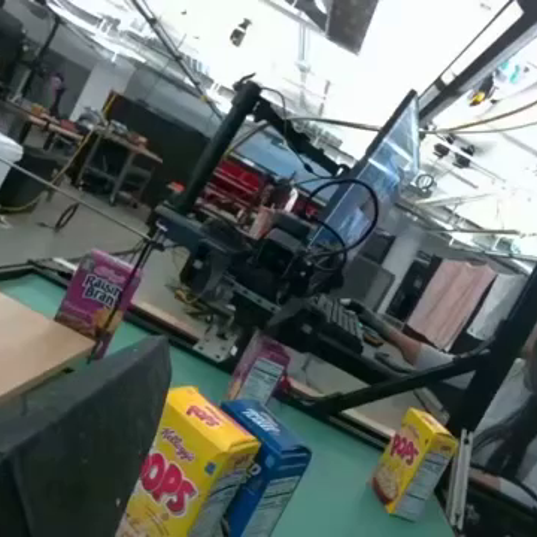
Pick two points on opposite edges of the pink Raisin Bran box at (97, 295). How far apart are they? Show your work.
Real size ~ 9.2 cm
Opposite edges: (80, 331), (117, 258)
Size in the image = sqrt((117 - 80)**2 + (331 - 258)**2) = 82 px
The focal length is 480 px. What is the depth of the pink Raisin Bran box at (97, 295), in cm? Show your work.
Distance from the camera = focal length * real size / size in the image = 480 * 9.2 / 82 = 53.9 cm
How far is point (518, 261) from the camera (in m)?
4.400
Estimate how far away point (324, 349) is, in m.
1.093
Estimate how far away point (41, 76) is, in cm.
413.0
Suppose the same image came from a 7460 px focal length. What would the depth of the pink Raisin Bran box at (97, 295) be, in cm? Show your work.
Distance from the camera = focal length * real size / size in the image = 7460 * 9.2 / 82 = 837.0 cm
